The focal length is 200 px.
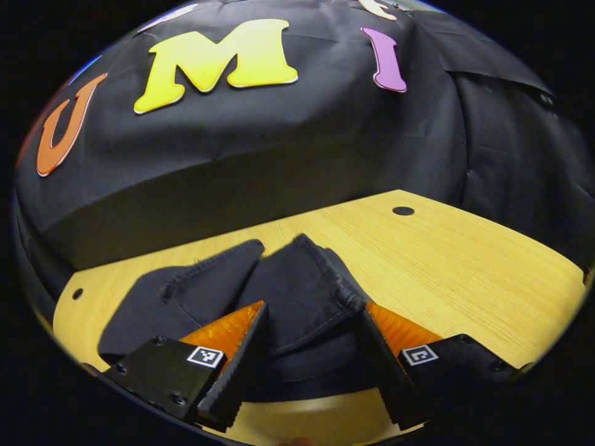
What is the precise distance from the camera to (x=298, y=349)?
0.427 ft

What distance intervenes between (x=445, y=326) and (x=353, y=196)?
38.3 centimetres

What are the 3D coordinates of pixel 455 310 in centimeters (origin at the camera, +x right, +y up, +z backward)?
(17.9, -11.6, -15.3)

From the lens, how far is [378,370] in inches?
2.65

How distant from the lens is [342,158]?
0.405 meters

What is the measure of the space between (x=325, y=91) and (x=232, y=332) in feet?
1.446

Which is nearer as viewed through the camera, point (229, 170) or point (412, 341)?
point (412, 341)

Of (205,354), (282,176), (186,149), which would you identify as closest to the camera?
(205,354)

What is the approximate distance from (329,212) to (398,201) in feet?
0.599

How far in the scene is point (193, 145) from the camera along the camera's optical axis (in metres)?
0.283

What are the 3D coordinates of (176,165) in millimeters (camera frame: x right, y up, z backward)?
(-211, 113, -284)

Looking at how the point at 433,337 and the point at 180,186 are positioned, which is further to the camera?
the point at 180,186

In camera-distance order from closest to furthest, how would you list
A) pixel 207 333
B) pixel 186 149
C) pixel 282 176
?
pixel 207 333, pixel 186 149, pixel 282 176

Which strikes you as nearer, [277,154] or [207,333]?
[207,333]

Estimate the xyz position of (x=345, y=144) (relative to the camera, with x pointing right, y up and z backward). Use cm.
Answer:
(10.0, 19.4, -38.8)

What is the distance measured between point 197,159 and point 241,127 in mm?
98

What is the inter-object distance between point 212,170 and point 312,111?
0.225 m

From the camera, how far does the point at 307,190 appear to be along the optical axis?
1.359 ft

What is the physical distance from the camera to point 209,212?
35.2 centimetres

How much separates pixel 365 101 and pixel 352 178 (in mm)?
214

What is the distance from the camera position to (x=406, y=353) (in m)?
0.059

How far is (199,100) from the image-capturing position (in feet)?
0.814

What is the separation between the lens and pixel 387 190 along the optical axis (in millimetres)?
495
